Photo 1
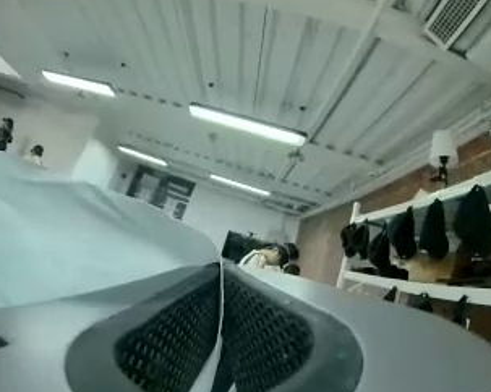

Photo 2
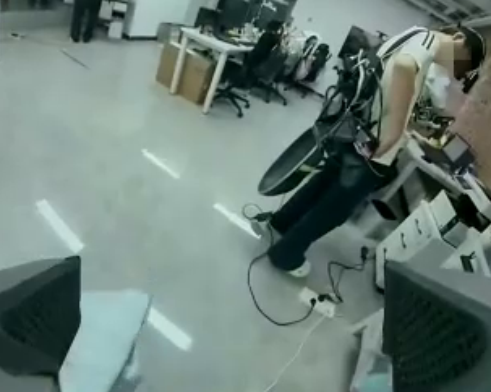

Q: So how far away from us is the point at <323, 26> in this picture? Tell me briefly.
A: Its depth is about 13.7 ft.
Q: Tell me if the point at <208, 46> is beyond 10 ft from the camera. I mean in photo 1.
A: no
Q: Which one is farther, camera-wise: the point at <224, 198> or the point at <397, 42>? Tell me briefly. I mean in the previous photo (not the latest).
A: The point at <224, 198> is further.
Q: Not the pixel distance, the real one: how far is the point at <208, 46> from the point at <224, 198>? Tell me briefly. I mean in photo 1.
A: About 14.2 ft apart.
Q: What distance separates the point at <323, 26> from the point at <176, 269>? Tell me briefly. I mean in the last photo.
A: About 17.1 ft apart.
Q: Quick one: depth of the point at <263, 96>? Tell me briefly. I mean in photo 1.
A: The depth is 8.0 ft.
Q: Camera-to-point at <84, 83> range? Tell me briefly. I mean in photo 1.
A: Close to 7.7 ft.
